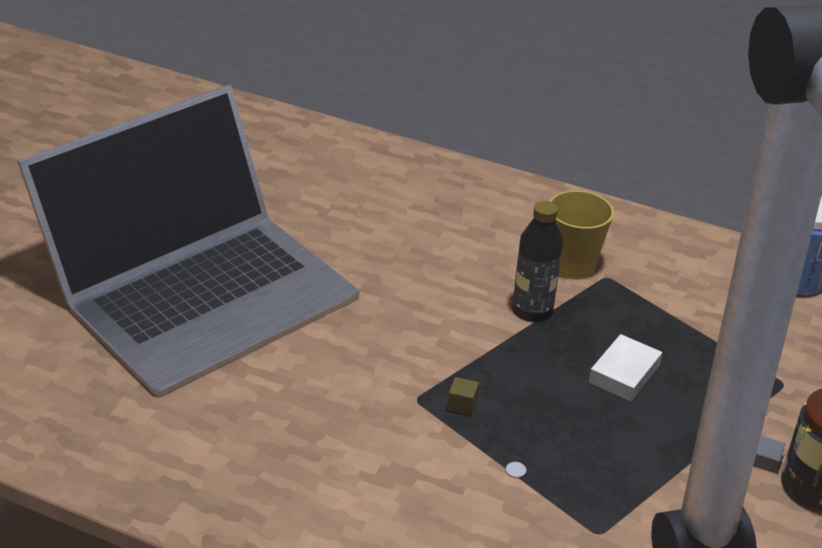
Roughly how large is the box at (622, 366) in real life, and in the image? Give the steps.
Real size ≈ 6.6 cm
Edges: (601, 356), (649, 378)
Apparent size = √((649 - 601)² + (378 - 356)²) = 53 px
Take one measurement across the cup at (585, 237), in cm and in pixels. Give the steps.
Real size ≈ 11.7 cm
Edges: (579, 191), (590, 274)
Apparent size = √((590 - 579)² + (274 - 191)²) = 84 px
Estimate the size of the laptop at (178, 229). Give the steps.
Real size ≈ 35.6 cm
Edges: (125, 121), (241, 355)
Apparent size = √((241 - 125)² + (355 - 121)²) = 261 px
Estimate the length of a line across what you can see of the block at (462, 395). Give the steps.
Real size ≈ 4.2 cm
Edges: (459, 413), (466, 379)
Apparent size = √((466 - 459)² + (413 - 379)²) = 35 px
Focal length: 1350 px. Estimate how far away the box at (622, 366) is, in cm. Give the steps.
Depth = focal length × real size / apparent size = 1350 × 6.6 / 53 = 168.1 cm
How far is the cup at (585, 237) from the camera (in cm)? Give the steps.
Depth = focal length × real size / apparent size = 1350 × 11.7 / 84 = 188.0 cm
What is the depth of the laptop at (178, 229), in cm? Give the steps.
Depth = focal length × real size / apparent size = 1350 × 35.6 / 261 = 184.1 cm
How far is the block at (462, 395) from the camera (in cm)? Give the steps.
Depth = focal length × real size / apparent size = 1350 × 4.2 / 35 = 162.0 cm
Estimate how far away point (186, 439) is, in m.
1.601
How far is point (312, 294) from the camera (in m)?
1.806
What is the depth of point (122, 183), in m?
1.796
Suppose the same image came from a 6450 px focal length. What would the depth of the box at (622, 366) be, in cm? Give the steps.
Depth = focal length × real size / apparent size = 6450 × 6.6 / 53 = 803.2 cm
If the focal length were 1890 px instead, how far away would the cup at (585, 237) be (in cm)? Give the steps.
Depth = focal length × real size / apparent size = 1890 × 11.7 / 84 = 263.2 cm
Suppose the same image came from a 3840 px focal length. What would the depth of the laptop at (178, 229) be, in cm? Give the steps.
Depth = focal length × real size / apparent size = 3840 × 35.6 / 261 = 523.8 cm
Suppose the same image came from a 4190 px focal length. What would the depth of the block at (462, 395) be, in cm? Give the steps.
Depth = focal length × real size / apparent size = 4190 × 4.2 / 35 = 502.8 cm
